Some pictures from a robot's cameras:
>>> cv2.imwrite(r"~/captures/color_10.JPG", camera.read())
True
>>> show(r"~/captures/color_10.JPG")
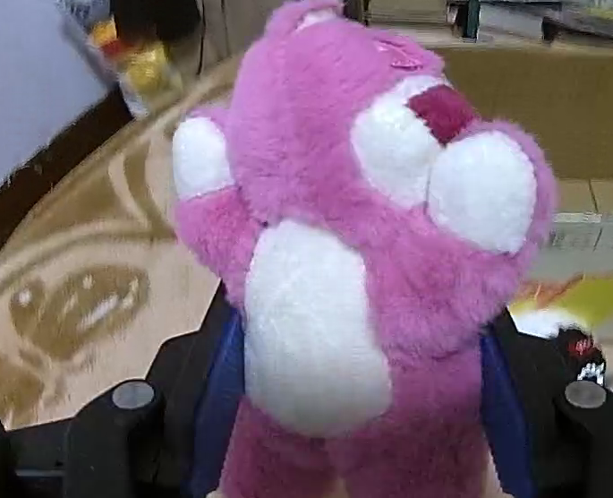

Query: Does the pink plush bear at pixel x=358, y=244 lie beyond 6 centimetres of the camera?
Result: Yes.
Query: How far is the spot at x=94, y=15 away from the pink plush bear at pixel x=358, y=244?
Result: 116.6 centimetres.
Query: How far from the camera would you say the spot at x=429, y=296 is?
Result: 8.7 centimetres.
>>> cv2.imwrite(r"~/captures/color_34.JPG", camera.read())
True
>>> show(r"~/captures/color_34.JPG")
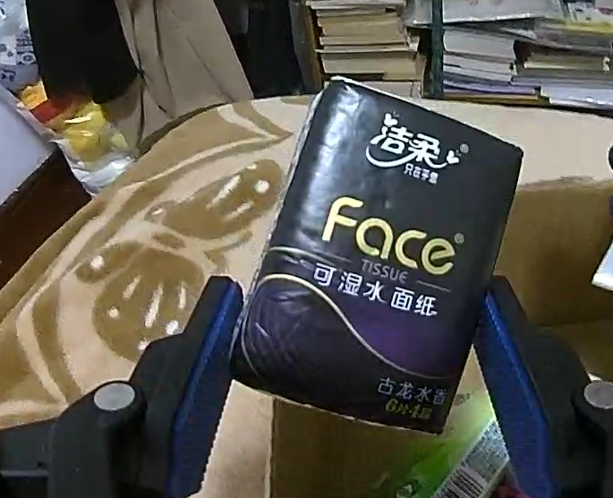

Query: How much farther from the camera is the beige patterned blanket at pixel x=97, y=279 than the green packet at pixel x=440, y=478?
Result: 19.0 centimetres.
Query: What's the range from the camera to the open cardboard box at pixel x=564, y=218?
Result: 22.8 centimetres.
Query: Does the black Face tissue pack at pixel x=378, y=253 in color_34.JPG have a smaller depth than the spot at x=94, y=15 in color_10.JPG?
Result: Yes.
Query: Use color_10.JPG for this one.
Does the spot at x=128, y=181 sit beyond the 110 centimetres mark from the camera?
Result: No.
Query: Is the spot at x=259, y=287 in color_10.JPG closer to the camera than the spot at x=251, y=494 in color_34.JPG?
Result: Yes.
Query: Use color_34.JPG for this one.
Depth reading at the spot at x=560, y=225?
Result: 23.1 centimetres.
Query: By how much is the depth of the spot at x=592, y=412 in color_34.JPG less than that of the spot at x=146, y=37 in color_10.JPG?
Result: 101.1 centimetres.
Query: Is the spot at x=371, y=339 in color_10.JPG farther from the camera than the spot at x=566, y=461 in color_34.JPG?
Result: Yes.
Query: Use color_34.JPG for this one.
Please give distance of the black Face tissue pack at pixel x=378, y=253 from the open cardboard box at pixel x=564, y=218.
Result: 15.9 centimetres.
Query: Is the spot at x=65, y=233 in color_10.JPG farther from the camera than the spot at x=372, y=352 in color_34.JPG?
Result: Yes.
